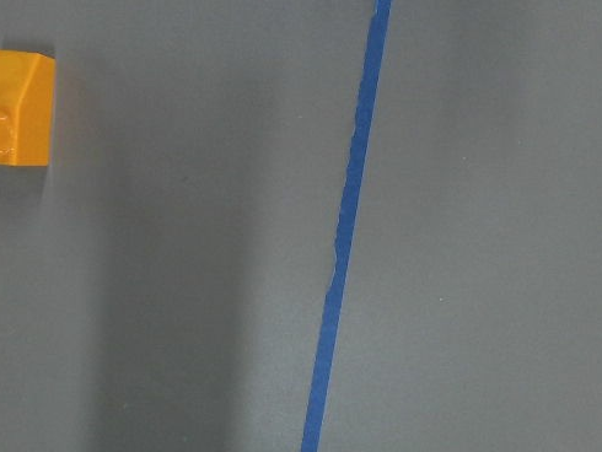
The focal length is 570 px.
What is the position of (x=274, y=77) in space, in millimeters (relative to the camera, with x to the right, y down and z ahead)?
(-15, -85, 322)

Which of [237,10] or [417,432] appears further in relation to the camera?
[417,432]

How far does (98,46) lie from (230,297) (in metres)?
0.166

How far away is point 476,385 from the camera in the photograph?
0.339 m

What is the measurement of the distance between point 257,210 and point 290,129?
0.051m

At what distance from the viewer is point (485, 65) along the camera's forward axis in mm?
318

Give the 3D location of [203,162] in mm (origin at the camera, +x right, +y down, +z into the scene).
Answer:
(-57, -37, 329)

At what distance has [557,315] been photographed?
0.333 metres

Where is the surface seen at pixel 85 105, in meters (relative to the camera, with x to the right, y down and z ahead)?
(-0.126, -0.071, 0.327)

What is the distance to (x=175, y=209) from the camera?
1.091 ft

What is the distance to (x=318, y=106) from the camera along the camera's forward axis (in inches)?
12.73

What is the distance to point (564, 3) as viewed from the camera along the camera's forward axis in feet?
1.026

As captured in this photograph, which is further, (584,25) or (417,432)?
(417,432)

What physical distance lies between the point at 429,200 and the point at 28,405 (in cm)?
27.3

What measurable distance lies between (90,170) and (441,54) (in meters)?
0.213

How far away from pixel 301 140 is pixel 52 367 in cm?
20.5

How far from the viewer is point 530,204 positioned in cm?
32.6

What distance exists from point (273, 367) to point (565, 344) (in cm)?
17.0

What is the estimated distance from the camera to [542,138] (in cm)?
32.2

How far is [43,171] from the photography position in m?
0.332

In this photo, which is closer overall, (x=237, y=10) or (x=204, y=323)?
(x=237, y=10)
